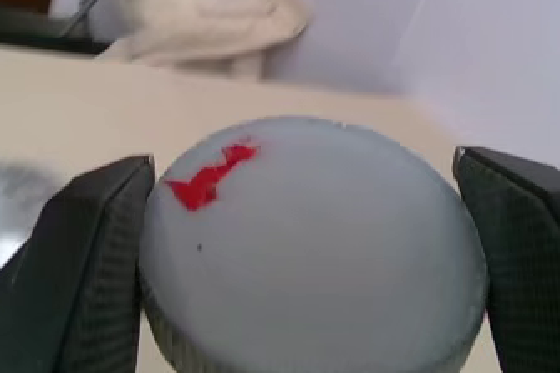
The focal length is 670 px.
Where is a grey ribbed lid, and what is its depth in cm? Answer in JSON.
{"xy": [311, 265], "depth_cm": 8.7}
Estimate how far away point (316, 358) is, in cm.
7.6
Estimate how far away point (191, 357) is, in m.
0.08
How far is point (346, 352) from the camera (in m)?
0.08
